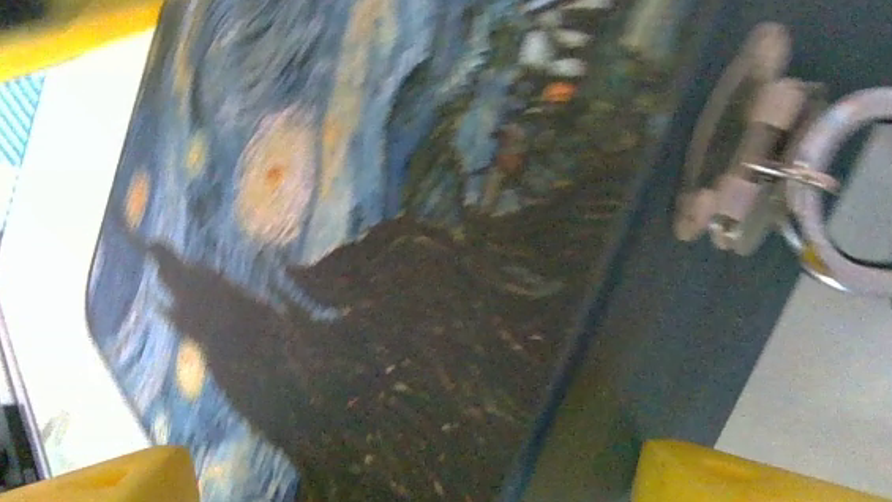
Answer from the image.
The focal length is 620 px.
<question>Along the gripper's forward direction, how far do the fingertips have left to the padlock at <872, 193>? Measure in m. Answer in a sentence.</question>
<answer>For the fingertips to be even with the padlock at <872, 193>, the arm must advance 0.031 m.</answer>
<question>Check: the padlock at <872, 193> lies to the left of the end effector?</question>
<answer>No.</answer>
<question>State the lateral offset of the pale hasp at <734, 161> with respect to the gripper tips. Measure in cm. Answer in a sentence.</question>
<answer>The lateral shift required before the jaws line up with the pale hasp at <734, 161> is 3.6 cm right.</answer>
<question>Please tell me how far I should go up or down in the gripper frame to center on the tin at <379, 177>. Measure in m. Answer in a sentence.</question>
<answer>For the arm to point straight at the tin at <379, 177>, its up/down shift in the end effector's frame is 0.043 m up.</answer>
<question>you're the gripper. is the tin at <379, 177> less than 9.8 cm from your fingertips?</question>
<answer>Yes.</answer>
